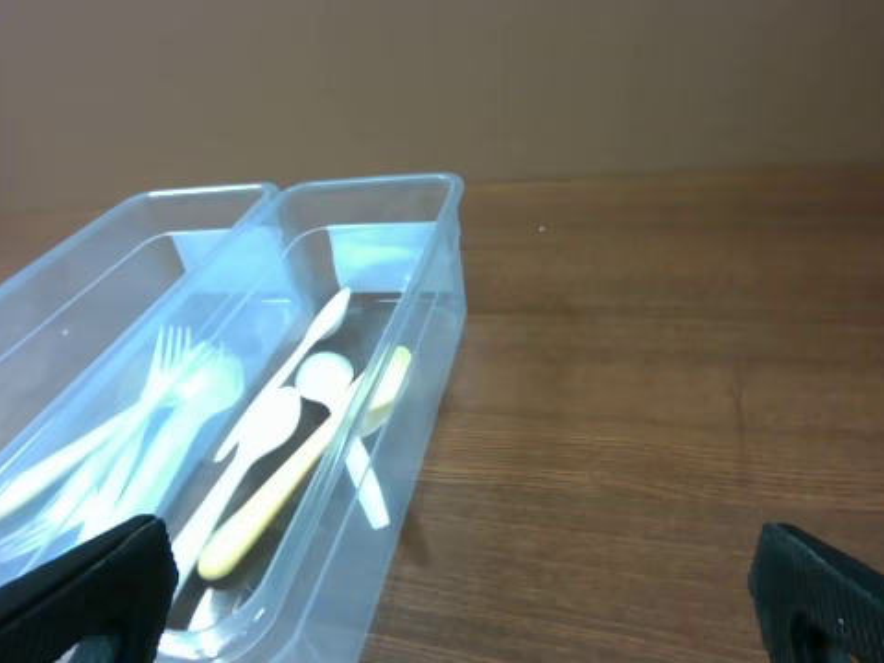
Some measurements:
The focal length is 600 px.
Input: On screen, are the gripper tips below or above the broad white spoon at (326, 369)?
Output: The gripper tips appear below the broad white spoon at (326, 369) in the picture.
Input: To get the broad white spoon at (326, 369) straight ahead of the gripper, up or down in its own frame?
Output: It's down in the gripper's frame.
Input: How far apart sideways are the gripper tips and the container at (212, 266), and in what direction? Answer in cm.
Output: Should be 16.2 centimeters left.
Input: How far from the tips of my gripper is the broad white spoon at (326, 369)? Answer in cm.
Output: Approximately 31.5 centimeters.
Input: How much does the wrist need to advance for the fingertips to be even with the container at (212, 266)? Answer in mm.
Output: Something like 292 millimeters.
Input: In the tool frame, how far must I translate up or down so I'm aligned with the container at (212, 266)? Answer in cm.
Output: You'd move 5.1 centimeters down.
